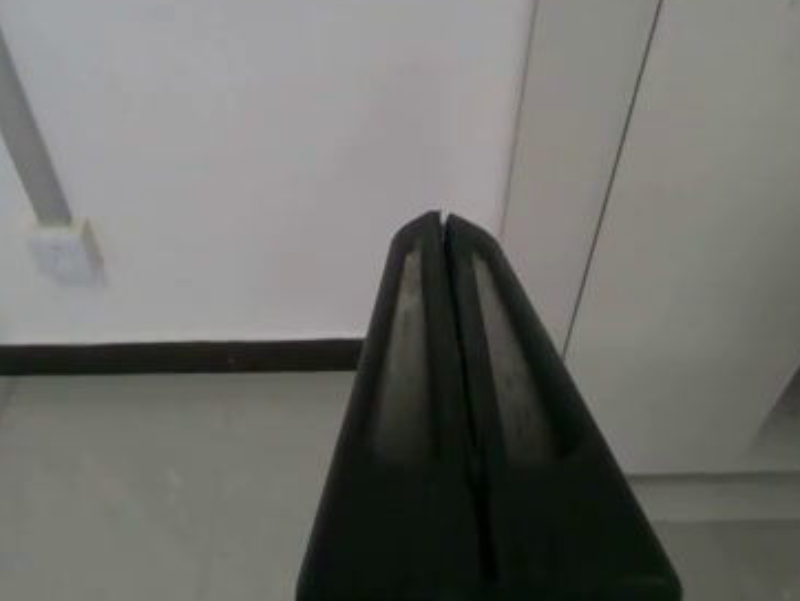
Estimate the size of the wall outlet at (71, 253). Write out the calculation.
Physical size ≈ 9.2 cm
Edge pixels: (33, 260), (98, 249)
Apparent size = √((98 - 33)² + (260 - 249)²) = 66 px
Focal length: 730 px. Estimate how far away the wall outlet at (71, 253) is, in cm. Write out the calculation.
Distance from the camera = focal length · physical size / apparent size = 730 · 9.2 / 66 = 101.8 cm
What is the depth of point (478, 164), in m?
0.912
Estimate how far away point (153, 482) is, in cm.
106.0
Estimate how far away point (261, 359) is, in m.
1.149
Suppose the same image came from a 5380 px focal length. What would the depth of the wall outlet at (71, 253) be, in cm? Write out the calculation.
Distance from the camera = focal length · physical size / apparent size = 5380 · 9.2 / 66 = 749.9 cm
